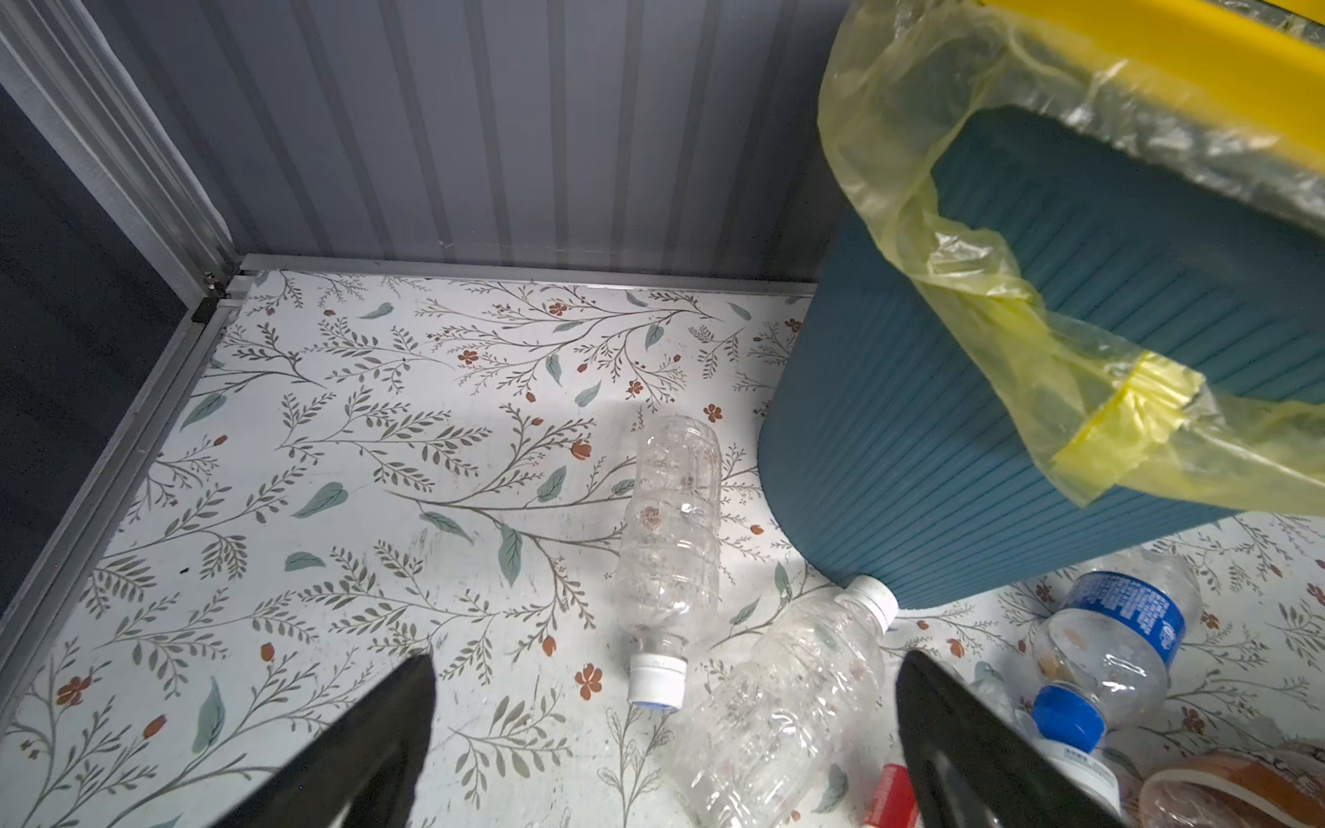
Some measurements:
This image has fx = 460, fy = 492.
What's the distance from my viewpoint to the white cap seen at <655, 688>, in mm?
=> 243 mm
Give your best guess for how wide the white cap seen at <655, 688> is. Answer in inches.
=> 1.2 in
